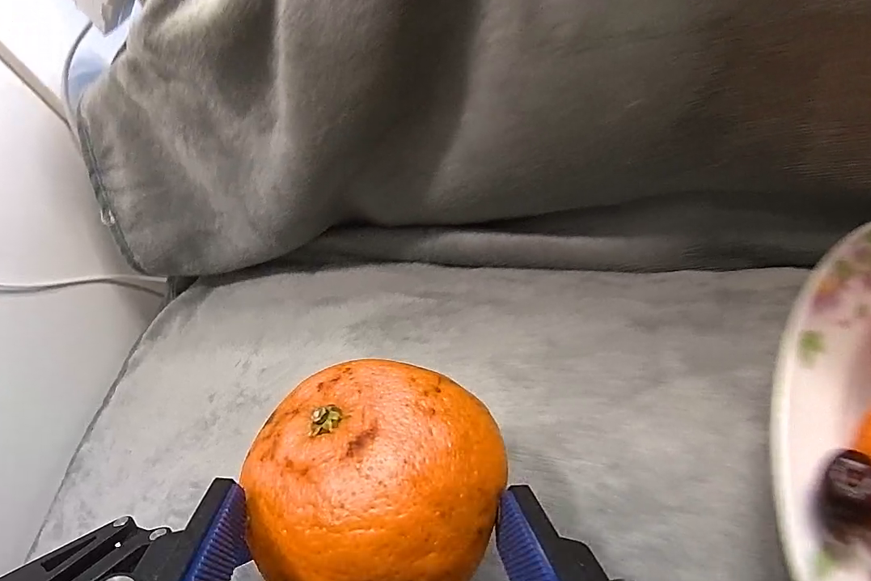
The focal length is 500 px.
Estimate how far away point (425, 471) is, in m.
0.107
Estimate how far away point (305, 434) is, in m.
0.117
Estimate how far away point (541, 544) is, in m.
0.091
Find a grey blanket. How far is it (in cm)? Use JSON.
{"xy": [610, 60], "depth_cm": 12.1}
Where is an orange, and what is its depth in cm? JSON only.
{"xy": [372, 480], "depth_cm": 10.6}
